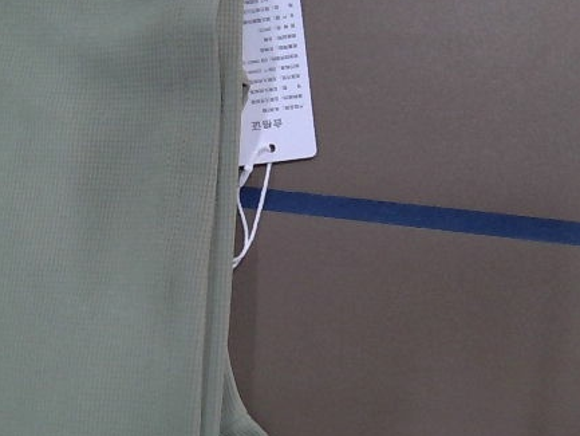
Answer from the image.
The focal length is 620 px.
Prompt: From where this photo was taken, how far away is point 426,179 in cm? Just the number.
Response: 27.2

Prompt: Kindly provide the distance between point 328,396 and point 430,164. [cm] Just the number.
Response: 11.1

Prompt: Given 20 centimetres, is point 328,396 nearer the camera than that?
Response: No.

